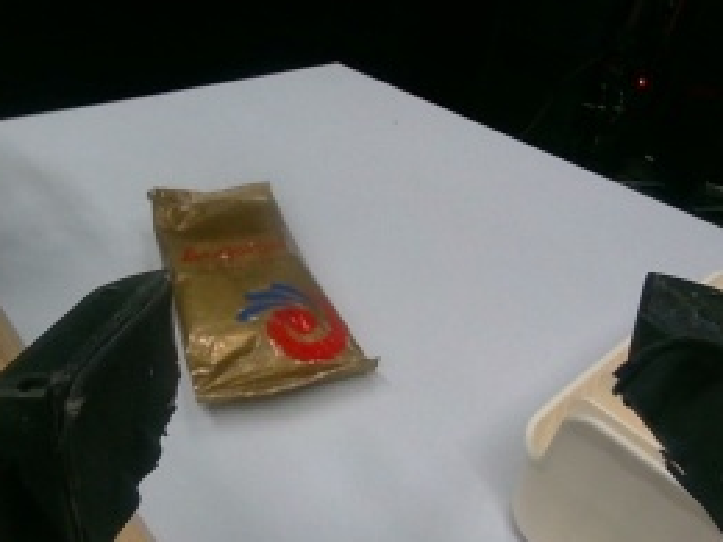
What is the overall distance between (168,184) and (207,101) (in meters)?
0.187

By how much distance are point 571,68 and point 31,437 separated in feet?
6.008

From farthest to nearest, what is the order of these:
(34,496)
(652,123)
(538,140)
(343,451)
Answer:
(652,123) → (538,140) → (343,451) → (34,496)

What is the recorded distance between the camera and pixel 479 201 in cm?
51.3

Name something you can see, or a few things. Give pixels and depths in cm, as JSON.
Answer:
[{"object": "packet", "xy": [257, 293], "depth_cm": 33.3}]

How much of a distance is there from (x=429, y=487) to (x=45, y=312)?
0.234 m

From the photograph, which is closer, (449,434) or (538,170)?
(449,434)

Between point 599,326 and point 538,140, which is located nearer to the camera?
point 599,326

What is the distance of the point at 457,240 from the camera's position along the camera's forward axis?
17.92 inches

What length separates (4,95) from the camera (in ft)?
3.844

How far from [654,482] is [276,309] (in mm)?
199

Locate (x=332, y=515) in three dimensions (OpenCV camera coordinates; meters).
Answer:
(-0.013, 0.104, 0.256)

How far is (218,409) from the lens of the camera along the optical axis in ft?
0.971

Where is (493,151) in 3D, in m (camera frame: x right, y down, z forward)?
(0.129, -0.118, 0.602)

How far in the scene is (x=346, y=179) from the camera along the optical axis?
0.519 m

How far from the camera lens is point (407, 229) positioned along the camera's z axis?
1.511ft

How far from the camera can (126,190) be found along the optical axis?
0.464m

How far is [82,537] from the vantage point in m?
0.068
